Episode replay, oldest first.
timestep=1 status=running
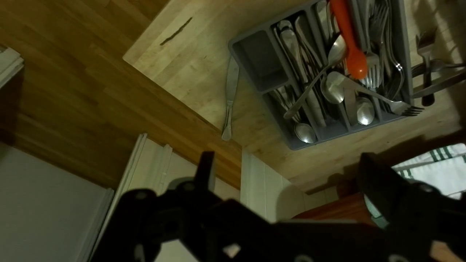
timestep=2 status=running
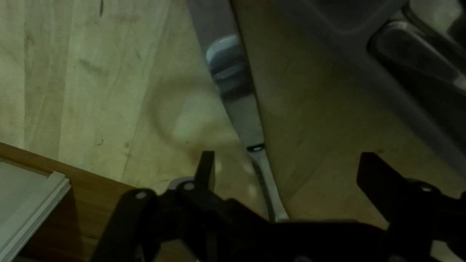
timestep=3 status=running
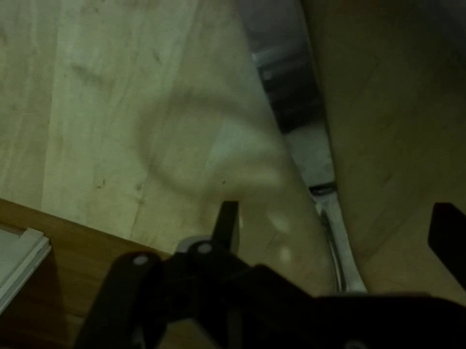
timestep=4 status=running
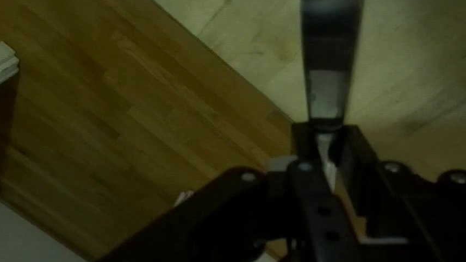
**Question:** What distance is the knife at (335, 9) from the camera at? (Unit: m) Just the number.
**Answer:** 0.14

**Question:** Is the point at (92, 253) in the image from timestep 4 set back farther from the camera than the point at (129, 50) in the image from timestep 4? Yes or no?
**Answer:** Yes

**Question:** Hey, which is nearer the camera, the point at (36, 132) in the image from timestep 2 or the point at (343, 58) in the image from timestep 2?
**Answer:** point at (343, 58) in the image from timestep 2

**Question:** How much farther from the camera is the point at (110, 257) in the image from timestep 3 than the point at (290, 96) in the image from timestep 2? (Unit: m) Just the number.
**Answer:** 1.41

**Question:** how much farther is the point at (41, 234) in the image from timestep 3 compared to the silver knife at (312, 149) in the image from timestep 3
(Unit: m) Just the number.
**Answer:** 1.38

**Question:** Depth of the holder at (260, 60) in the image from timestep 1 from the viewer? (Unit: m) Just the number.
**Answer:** 0.50

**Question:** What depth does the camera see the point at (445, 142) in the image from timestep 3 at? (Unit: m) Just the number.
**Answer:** 0.15

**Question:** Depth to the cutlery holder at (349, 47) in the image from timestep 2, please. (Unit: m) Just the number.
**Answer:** 0.10

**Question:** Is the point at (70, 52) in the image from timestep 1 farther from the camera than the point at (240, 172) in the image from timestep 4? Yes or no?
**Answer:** Yes

